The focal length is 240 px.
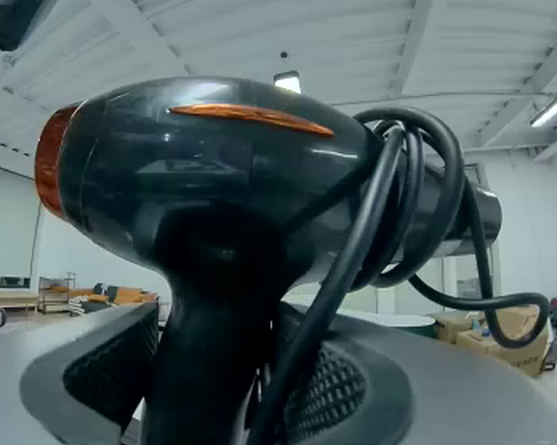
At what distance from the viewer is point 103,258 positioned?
4.240 metres

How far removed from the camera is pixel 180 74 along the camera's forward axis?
5.651ft

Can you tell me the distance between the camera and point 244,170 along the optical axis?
0.249ft

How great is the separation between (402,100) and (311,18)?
1.261 metres

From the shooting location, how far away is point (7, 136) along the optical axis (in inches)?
86.73

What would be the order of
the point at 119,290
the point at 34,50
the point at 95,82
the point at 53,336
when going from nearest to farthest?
the point at 53,336 → the point at 34,50 → the point at 95,82 → the point at 119,290

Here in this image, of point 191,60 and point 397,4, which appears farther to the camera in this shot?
point 191,60

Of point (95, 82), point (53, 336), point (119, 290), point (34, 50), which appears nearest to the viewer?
point (53, 336)

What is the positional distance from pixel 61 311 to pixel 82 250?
152.2 cm

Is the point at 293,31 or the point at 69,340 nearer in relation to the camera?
the point at 69,340

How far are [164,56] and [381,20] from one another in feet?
5.623

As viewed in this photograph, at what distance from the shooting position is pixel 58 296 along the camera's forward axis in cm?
357.4

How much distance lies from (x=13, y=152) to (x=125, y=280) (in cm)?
343.2

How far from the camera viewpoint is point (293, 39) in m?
1.606

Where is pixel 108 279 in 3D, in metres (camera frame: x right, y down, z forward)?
(-3.401, 1.277, 4.146)

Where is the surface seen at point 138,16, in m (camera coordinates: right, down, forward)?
(-0.896, -1.425, 1.124)

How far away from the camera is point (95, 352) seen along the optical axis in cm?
5.8

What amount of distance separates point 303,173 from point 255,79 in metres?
2.357

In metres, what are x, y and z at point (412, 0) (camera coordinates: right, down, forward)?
(1.047, -1.481, 1.261)

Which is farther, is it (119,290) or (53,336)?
(119,290)

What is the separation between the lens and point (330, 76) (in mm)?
2068

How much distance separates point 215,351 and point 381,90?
286.7cm

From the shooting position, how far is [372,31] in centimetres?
155.6
